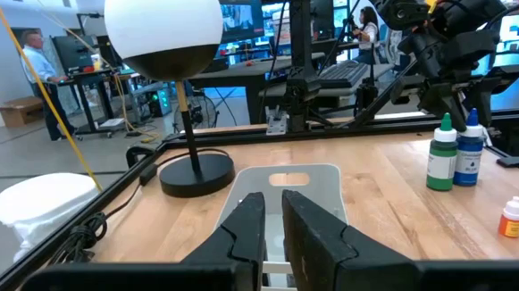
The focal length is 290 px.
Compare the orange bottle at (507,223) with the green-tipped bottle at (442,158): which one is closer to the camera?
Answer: That's the orange bottle.
